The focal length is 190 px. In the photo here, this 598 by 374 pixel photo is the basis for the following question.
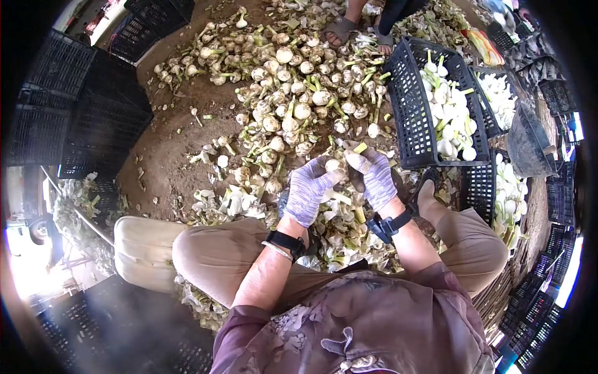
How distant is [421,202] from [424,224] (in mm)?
135

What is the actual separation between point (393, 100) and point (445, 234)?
20.40 inches

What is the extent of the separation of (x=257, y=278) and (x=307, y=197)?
0.163 m

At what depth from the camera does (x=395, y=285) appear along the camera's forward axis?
0.219 m

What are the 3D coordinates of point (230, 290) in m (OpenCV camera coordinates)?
(-0.125, 0.194, 0.310)

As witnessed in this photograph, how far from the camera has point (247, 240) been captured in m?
0.362

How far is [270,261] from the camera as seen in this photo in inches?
11.95

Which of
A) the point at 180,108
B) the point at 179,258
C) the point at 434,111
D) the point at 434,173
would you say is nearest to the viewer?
the point at 179,258

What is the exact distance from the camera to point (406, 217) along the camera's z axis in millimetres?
312

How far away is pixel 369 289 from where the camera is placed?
0.237 metres

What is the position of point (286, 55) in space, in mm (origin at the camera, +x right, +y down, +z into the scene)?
(-36, -449, 533)

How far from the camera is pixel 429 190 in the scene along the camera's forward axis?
0.575 metres

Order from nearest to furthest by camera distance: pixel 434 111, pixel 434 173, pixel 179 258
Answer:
pixel 179 258
pixel 434 111
pixel 434 173

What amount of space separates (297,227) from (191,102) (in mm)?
740

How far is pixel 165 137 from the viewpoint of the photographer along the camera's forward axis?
707mm

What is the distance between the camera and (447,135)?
476 millimetres

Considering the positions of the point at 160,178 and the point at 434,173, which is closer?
the point at 434,173

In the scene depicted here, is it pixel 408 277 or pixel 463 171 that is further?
pixel 463 171

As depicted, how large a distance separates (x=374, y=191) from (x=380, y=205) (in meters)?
0.031

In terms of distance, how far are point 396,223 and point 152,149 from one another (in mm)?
1000

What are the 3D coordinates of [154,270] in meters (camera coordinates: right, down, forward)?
(-0.574, 0.334, 0.560)

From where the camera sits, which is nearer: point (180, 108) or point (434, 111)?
point (434, 111)

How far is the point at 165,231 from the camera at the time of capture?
0.597 meters
